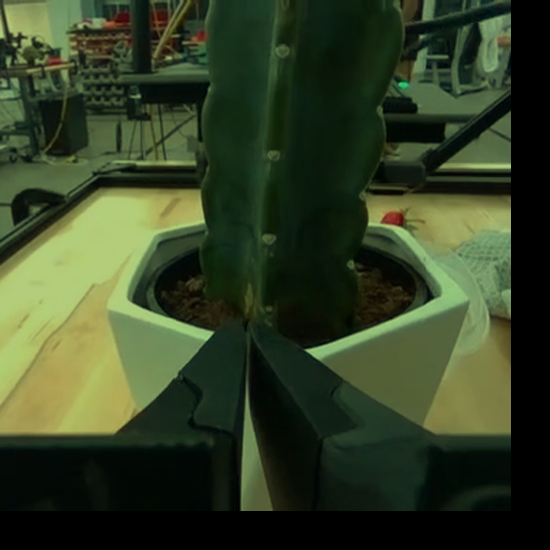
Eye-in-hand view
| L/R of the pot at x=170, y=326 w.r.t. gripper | left |
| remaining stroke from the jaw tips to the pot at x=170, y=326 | 0.05 metres |
